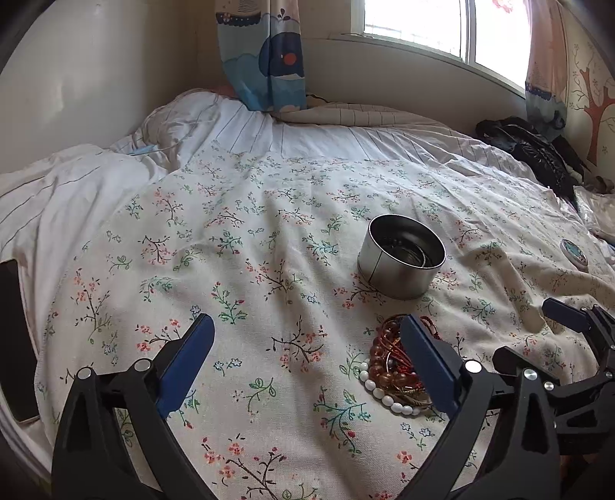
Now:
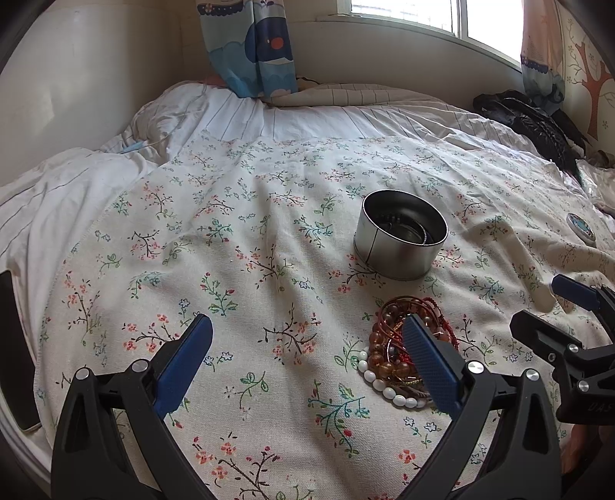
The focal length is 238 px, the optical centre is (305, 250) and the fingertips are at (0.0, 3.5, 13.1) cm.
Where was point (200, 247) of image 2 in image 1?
[210, 256]
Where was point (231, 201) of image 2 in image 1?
[241, 215]
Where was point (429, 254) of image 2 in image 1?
[427, 276]
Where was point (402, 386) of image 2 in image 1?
[399, 395]
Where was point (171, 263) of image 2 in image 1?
[182, 270]
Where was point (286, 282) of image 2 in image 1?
[295, 296]
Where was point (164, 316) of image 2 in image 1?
[176, 321]
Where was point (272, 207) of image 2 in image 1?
[281, 223]
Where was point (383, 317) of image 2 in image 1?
[383, 332]
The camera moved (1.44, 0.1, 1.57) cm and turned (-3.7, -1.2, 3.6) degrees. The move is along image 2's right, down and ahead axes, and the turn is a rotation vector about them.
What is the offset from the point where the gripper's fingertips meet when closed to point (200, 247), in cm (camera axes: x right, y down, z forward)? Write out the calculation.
In image 1: (210, 256)
Lens distortion: too large to triangulate
Estimated depth ~ 25.4 cm
Right of the camera ~ -12.1 cm
Down from the camera ~ -0.4 cm
Offset = (right, down, depth) - fingertips = (-12.1, -0.4, 25.4) - (0.0, 3.5, 13.1) = (-12.1, -3.9, 12.3) cm
Is that point where the fingertips would close? no
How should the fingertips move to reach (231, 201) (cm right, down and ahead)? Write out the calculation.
In image 1: (241, 215)
Lens distortion: too large to triangulate
Estimated depth ~ 32.1 cm
Right of the camera ~ -10.5 cm
Down from the camera ~ -6.9 cm
Offset = (right, down, depth) - fingertips = (-10.5, -6.9, 32.1) - (0.0, 3.5, 13.1) = (-10.5, -10.4, 19.0) cm
Is that point where the fingertips would close? no
